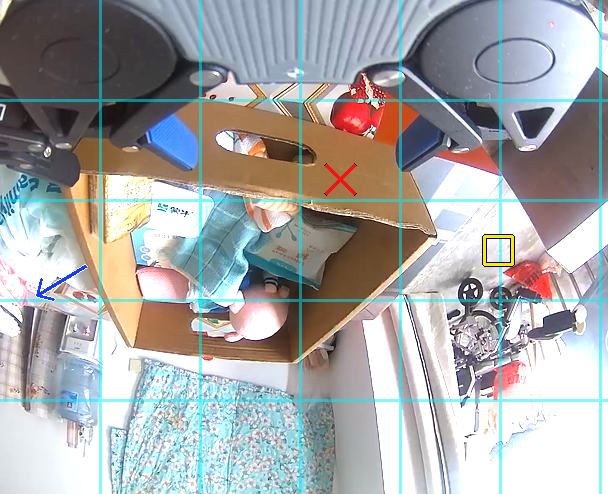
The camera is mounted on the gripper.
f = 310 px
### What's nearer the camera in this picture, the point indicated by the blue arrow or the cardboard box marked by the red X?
the cardboard box marked by the red X

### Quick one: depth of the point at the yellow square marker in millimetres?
1421 mm

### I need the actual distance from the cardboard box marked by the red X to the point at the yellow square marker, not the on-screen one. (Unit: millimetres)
1560 mm

